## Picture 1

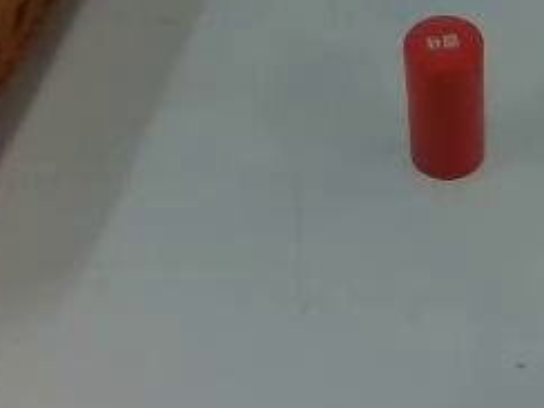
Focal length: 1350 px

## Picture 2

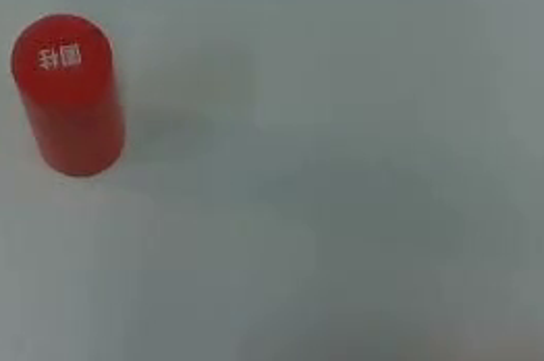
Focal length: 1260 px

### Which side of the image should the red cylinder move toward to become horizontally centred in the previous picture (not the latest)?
left

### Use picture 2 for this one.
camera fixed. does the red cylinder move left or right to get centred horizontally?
right

